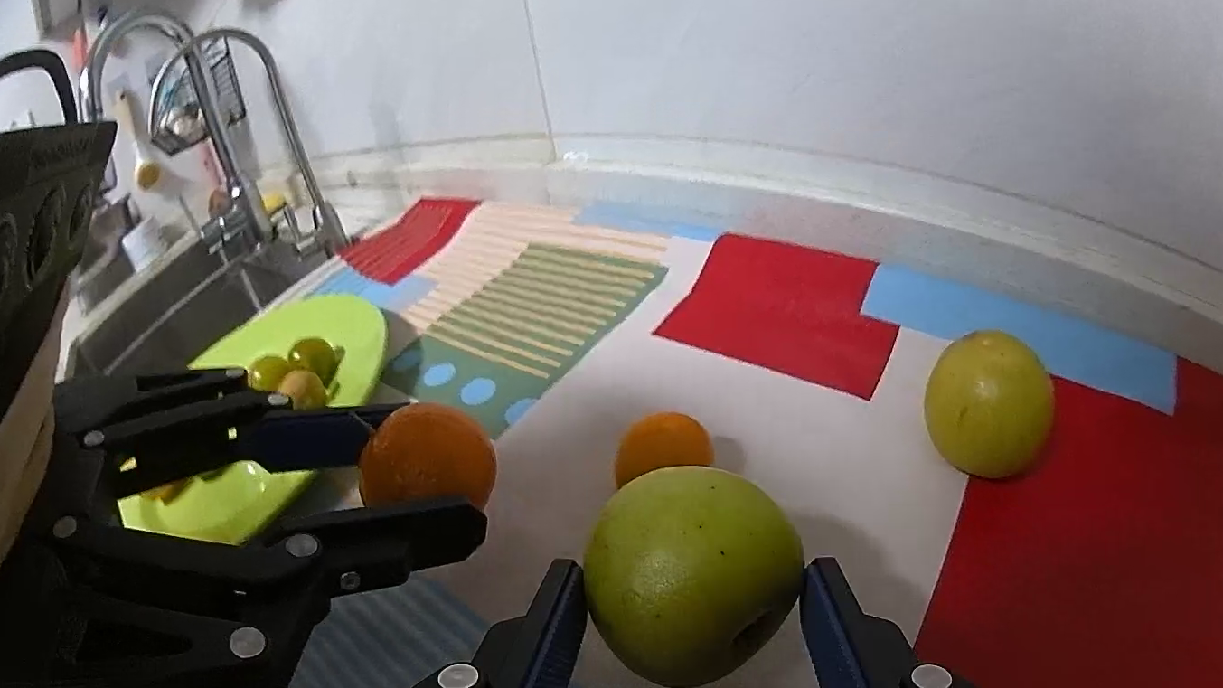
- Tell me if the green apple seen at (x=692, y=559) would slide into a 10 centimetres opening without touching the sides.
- yes
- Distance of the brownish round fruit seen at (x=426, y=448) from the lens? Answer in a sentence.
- The camera's distance to the brownish round fruit seen at (x=426, y=448) comes out to 12.6 centimetres.
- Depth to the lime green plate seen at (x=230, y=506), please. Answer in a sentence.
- In this image, the depth of the lime green plate seen at (x=230, y=506) is roughly 19.3 centimetres.
